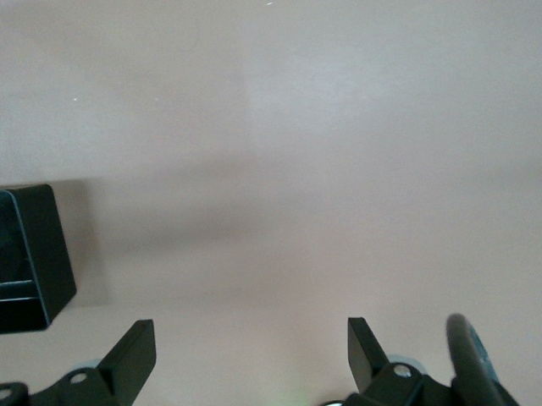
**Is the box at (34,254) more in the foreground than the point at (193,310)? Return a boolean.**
True

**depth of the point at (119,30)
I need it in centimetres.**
52.4 centimetres

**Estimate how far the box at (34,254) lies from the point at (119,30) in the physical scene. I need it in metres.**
0.381 metres

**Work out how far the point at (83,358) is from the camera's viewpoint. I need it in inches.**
26.8 inches

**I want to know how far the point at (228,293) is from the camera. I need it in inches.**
25.4 inches

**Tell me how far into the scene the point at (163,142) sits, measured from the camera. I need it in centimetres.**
57.0 centimetres

